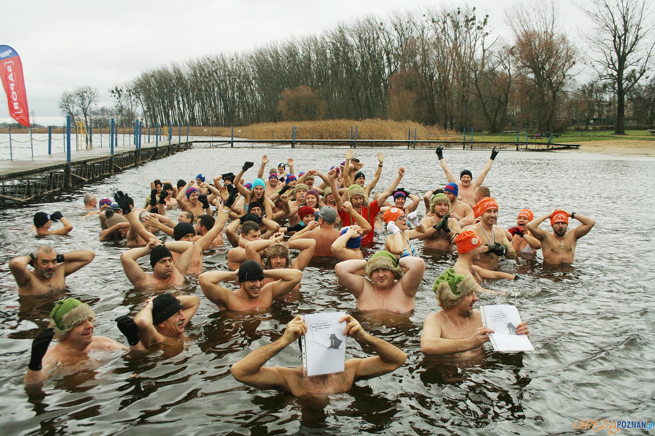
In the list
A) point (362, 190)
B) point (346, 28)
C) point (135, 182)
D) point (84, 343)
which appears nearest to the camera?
point (84, 343)

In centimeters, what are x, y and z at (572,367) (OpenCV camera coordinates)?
(255, 156, 492)

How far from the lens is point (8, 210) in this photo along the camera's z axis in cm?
1364

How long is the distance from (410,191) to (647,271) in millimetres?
9778

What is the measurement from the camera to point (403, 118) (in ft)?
195

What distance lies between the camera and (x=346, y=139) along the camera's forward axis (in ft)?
165

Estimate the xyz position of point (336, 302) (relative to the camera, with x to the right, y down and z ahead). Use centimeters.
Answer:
(12, 119, 664)

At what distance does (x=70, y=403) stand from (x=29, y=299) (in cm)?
294

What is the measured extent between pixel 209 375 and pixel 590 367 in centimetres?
392

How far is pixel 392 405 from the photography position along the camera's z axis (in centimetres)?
421

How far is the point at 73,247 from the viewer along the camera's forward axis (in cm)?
966

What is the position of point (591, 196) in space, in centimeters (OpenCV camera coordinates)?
(952, -78, 1703)

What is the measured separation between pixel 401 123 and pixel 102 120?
38.1m

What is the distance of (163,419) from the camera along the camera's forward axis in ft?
13.0

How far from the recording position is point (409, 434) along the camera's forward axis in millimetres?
3854

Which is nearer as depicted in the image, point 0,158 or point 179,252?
point 179,252

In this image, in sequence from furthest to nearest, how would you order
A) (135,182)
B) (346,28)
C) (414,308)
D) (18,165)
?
(346,28) → (135,182) → (18,165) → (414,308)

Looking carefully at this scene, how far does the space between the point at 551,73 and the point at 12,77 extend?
49.6m

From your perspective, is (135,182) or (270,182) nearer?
(270,182)

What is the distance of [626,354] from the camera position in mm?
5230

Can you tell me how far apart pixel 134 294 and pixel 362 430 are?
4294 millimetres

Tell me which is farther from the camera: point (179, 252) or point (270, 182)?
point (270, 182)

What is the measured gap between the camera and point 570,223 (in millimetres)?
12477
